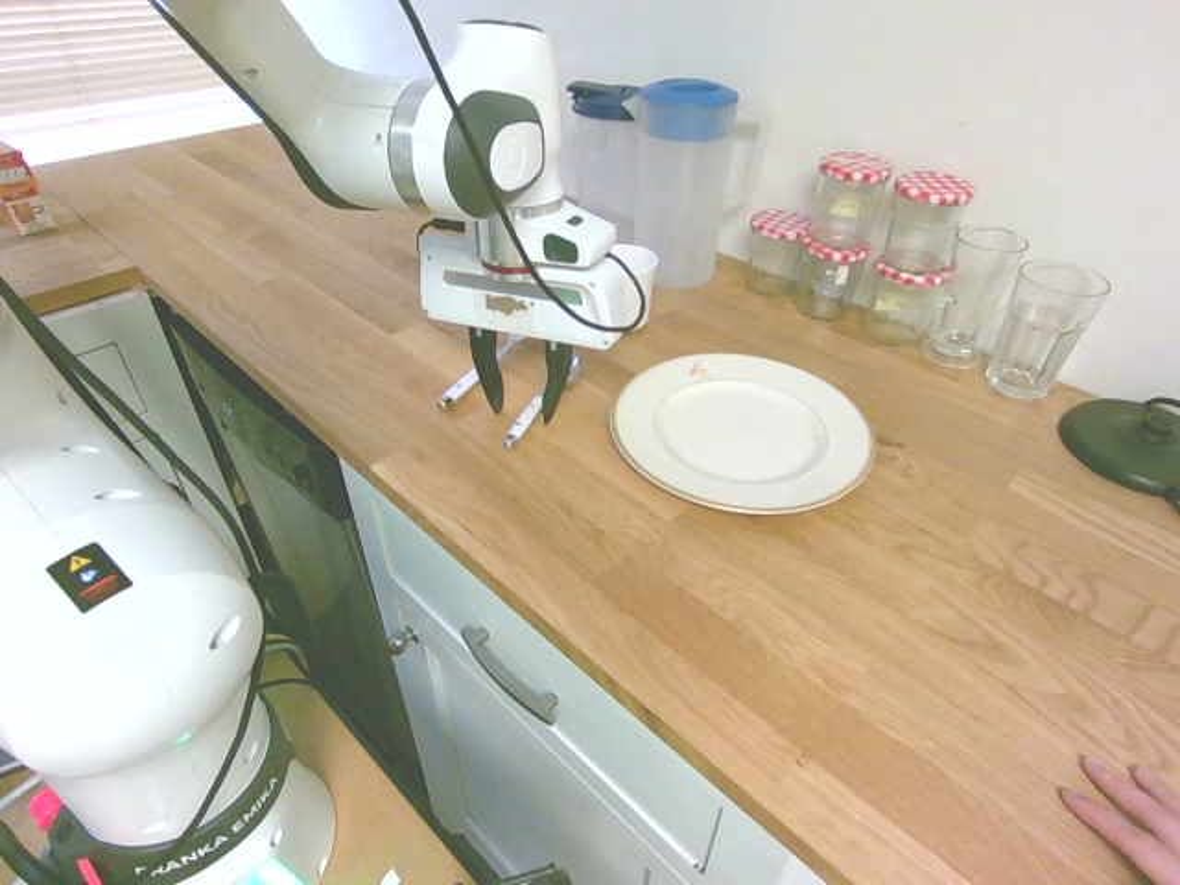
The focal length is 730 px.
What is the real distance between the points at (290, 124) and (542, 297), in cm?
23.8
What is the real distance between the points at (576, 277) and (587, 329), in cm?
5.0
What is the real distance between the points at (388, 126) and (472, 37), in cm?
9.7
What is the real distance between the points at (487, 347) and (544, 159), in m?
0.209
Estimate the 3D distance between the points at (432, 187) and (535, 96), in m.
0.118
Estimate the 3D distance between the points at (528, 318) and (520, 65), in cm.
20.8
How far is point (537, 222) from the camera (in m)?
0.595
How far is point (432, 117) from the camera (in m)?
0.477
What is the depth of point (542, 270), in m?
0.615
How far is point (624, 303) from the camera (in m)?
0.647
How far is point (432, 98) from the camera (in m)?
0.481
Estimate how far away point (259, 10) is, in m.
0.426
